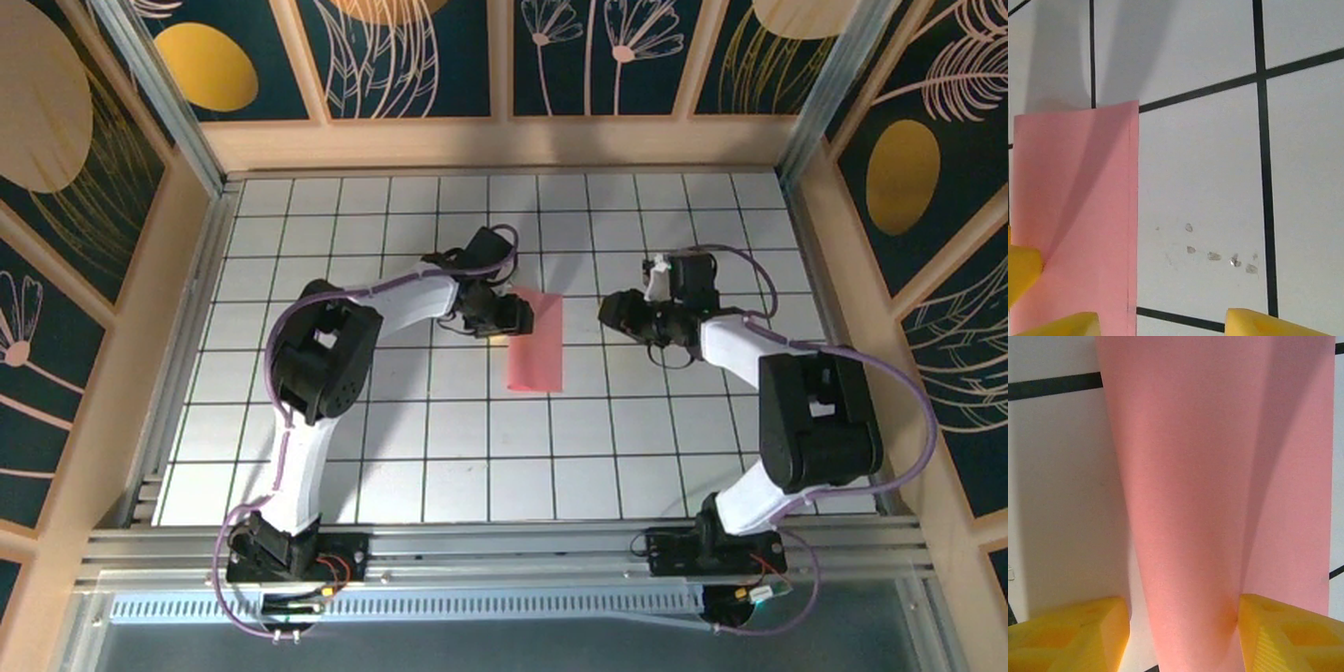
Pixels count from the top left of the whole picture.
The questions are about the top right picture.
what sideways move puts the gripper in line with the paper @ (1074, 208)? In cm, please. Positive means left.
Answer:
+4.9
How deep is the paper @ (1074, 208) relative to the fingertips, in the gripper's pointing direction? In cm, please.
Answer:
12.4
